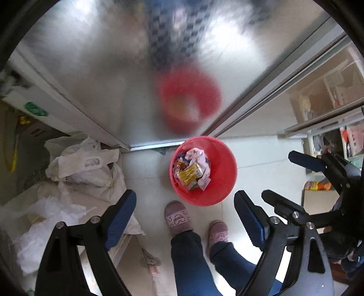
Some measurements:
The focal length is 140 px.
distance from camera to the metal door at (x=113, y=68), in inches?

approximately 4.4 in

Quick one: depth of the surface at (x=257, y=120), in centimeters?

approximately 39.4 cm

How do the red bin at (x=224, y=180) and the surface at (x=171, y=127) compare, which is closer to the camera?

the surface at (x=171, y=127)

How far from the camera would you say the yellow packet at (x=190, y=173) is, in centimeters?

approximately 50.3 cm

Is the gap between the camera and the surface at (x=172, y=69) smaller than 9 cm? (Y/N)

N

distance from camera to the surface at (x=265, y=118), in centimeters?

approximately 37.8 cm

